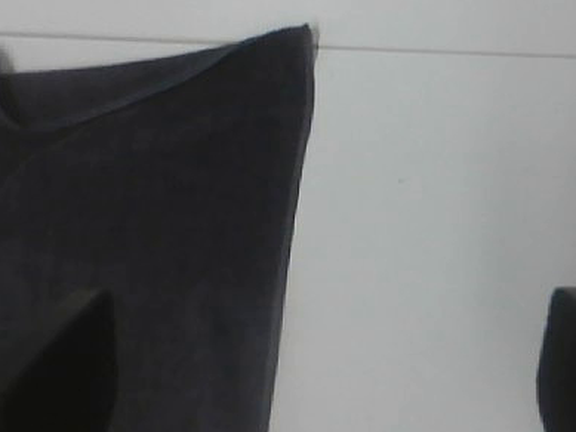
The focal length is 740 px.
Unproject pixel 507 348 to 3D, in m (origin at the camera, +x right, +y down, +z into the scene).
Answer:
(0.103, 0.062, 0.351)

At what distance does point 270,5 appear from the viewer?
381mm

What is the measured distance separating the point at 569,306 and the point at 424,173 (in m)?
0.255

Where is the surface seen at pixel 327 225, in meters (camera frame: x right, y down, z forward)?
(0.020, 0.005, 0.366)

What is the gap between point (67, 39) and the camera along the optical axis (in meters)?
0.399

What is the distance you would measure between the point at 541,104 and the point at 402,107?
0.068 metres

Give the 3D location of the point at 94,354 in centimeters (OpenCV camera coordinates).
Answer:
(-2.8, 2.0, 11.3)

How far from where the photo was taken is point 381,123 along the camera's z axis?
366 millimetres

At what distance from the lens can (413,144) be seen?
0.363 m

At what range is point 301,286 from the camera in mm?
366

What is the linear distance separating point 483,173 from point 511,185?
1.5 centimetres

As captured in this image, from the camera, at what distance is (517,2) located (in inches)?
14.17

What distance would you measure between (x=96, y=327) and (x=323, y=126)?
270mm

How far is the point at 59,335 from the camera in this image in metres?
0.102

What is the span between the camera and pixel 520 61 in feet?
1.180

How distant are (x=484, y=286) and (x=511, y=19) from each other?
5.23 inches

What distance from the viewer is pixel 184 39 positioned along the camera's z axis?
1.279 ft

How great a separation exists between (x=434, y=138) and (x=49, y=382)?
290 mm
